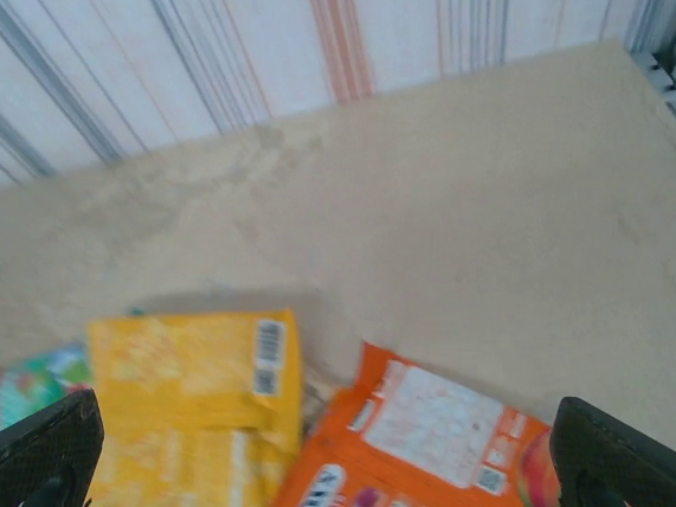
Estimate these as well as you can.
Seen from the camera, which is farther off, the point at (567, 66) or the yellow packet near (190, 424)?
point at (567, 66)
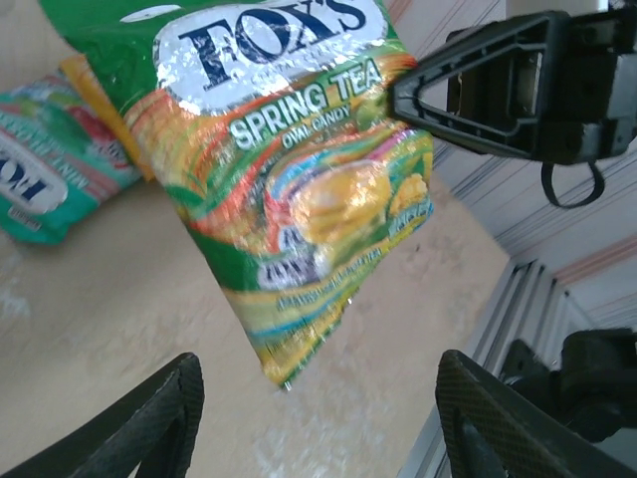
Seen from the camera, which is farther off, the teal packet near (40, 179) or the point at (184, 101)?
teal packet near (40, 179)
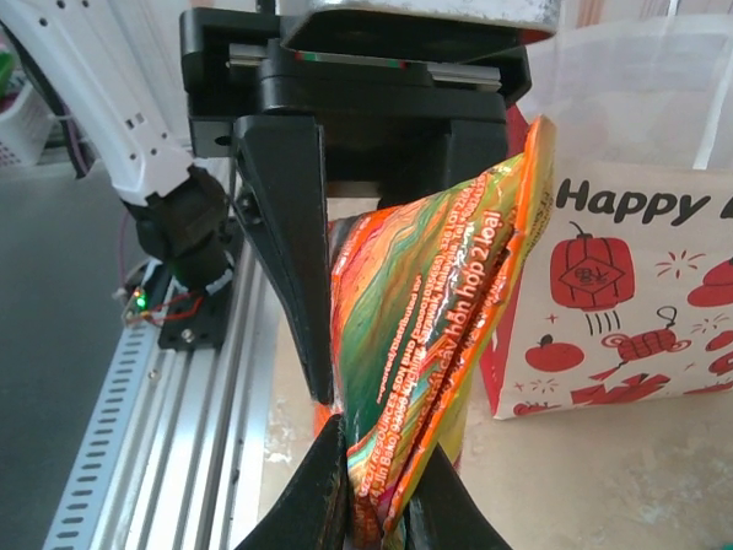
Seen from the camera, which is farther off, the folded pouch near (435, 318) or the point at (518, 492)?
point at (518, 492)
